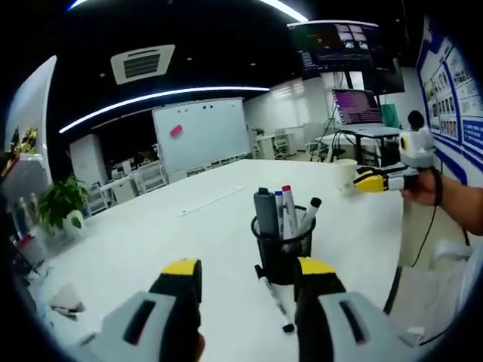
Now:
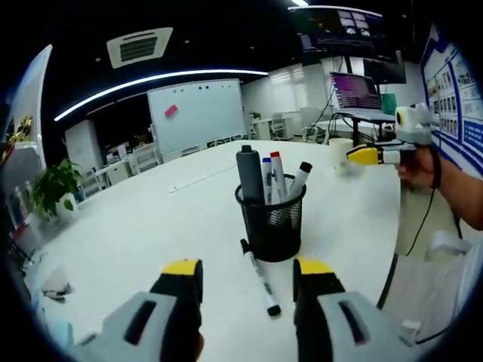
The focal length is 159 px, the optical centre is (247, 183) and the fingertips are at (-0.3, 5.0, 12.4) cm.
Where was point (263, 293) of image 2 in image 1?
[277, 313]
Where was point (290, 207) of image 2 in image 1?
[302, 239]
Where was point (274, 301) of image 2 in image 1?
[288, 320]
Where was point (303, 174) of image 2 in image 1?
[313, 209]
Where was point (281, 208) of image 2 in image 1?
[293, 240]
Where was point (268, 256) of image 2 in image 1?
[281, 279]
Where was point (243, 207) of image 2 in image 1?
[258, 239]
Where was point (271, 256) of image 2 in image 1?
[284, 279]
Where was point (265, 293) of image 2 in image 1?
[279, 313]
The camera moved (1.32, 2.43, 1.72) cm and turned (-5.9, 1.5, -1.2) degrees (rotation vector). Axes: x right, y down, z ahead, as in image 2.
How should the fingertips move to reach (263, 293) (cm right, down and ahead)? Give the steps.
Match in image 1: (277, 313)
Lens distortion: too large to triangulate
Depth by eye ≈ 14.5 cm
Right of the camera ≈ 1.7 cm
Down from the camera ≈ 12.2 cm
Offset = (right, down, depth) - fingertips = (1.7, 12.2, 14.5) - (-0.3, 5.0, 12.4) = (2.0, 7.2, 2.1) cm
Would closing now pinch that exact spot? no
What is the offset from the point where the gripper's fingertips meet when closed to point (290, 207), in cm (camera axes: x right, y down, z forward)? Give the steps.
Match in image 1: (302, 239)
Lens distortion: too large to triangulate
Depth by eye ≈ 16.7 cm
Right of the camera ≈ 4.7 cm
Down from the camera ≈ 2.6 cm
Offset = (right, down, depth) - fingertips = (4.7, 2.6, 16.7) - (-0.3, 5.0, 12.4) = (5.0, -2.4, 4.3) cm
Would closing now pinch that exact spot? no
